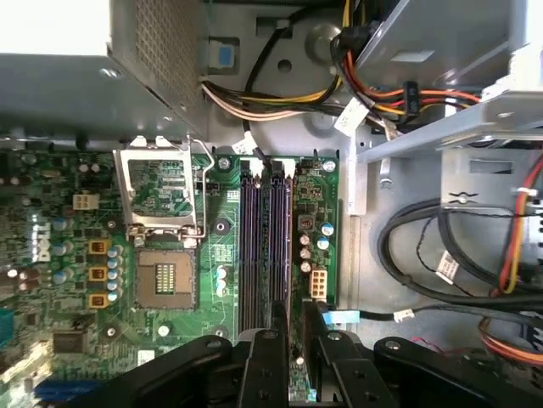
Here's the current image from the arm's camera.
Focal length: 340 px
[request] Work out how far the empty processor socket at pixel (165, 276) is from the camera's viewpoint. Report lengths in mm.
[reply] 230 mm
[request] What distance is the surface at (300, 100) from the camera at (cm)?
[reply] 22.9 cm
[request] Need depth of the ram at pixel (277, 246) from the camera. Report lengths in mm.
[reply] 226 mm
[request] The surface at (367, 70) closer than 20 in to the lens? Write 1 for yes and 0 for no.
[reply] 1
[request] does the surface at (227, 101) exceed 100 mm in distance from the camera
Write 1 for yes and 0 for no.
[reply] 1
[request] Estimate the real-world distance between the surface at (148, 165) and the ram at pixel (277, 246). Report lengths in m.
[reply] 0.104 m
